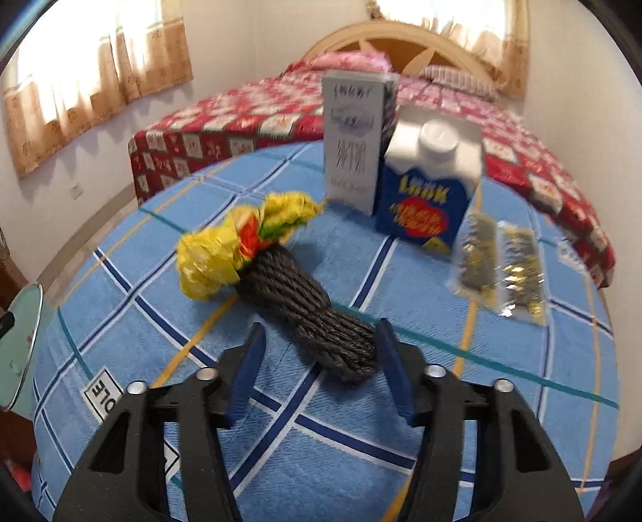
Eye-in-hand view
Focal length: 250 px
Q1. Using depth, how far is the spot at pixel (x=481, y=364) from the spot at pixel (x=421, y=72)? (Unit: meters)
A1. 2.248 m

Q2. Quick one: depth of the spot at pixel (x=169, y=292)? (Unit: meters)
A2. 0.173 m

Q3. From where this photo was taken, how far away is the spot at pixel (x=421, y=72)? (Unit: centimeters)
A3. 145.6 cm

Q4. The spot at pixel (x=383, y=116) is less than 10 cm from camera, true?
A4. no

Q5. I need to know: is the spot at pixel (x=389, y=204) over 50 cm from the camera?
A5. no

